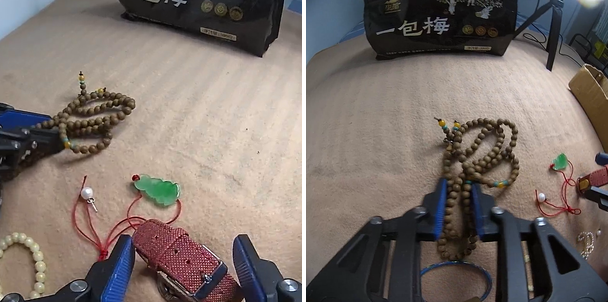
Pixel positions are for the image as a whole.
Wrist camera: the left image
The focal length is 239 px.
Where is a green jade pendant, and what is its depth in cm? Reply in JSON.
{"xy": [158, 190], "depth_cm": 15.9}
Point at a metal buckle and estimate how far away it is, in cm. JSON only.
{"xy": [212, 282], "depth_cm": 9.5}
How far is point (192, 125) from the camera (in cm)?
19.0
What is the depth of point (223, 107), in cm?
20.0
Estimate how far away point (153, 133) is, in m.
0.186
